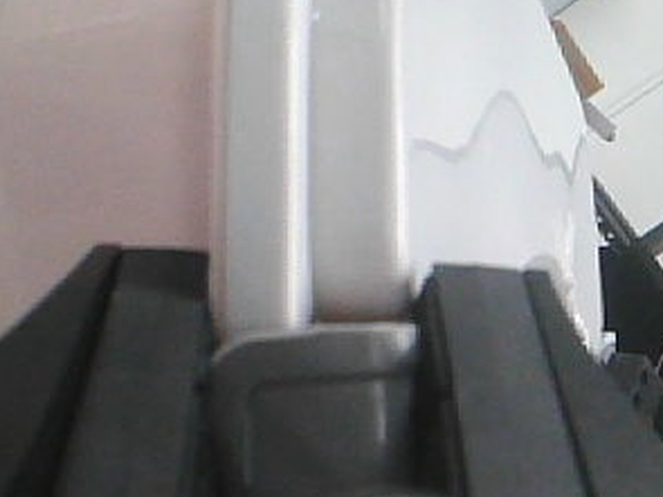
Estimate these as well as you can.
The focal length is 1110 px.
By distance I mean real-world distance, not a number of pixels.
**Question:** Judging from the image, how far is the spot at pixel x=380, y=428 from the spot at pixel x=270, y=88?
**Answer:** 35 mm.

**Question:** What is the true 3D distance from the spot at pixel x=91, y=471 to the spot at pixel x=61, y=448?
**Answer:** 4 mm.

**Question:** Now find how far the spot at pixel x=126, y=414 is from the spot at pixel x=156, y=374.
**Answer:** 5 mm.

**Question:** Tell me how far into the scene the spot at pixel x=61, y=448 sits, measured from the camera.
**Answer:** 84 mm.

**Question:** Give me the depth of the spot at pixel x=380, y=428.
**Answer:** 96 mm.

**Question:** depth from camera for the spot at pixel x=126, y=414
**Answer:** 87 mm.

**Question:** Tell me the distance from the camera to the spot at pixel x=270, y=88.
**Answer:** 110 mm.

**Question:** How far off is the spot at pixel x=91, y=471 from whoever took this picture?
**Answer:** 81 mm.

